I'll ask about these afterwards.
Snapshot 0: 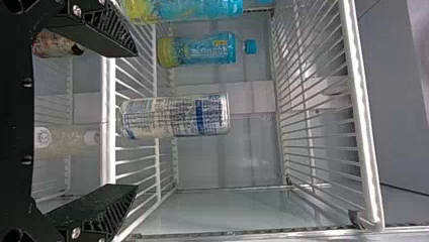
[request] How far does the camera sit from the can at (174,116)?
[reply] Approx. 0.260 meters
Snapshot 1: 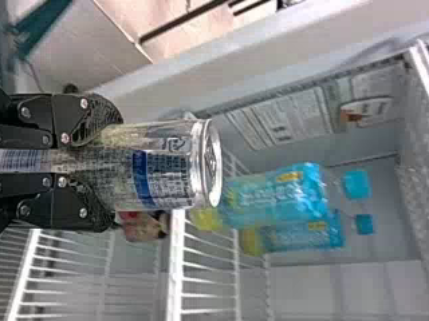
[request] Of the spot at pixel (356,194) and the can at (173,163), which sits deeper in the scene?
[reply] The spot at pixel (356,194)
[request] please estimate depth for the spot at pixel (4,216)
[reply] Approx. 0.123 meters
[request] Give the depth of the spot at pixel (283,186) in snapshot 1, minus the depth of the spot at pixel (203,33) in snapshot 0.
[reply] -0.297 meters
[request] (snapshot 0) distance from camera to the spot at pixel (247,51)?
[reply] Approx. 0.463 meters
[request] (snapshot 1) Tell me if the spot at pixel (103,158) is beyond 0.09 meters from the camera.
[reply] Yep
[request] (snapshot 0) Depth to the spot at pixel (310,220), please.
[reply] Approx. 0.299 meters
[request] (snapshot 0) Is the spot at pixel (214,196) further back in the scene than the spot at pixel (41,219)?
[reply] Yep
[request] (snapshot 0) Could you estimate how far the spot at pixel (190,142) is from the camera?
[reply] Approx. 0.579 meters
